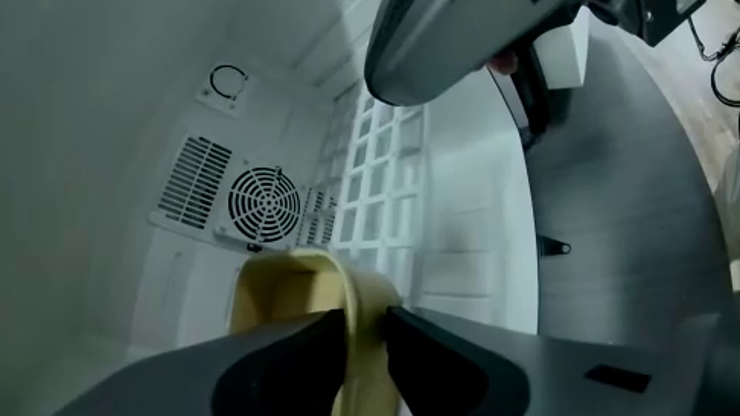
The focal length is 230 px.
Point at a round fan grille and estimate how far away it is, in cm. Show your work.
Location: (262, 206)
Edges: (262, 167), (266, 242)
Size in pixels = √((266 − 262)² + (242 − 167)²) = 75 px
True size ≈ 8.2 cm
Depth = focal length × true size ÷ size in pixels = 230 × 8.2 ÷ 75 = 25.1 cm
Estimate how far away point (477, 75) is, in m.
0.244
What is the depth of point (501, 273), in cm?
27.2
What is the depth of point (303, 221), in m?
0.259
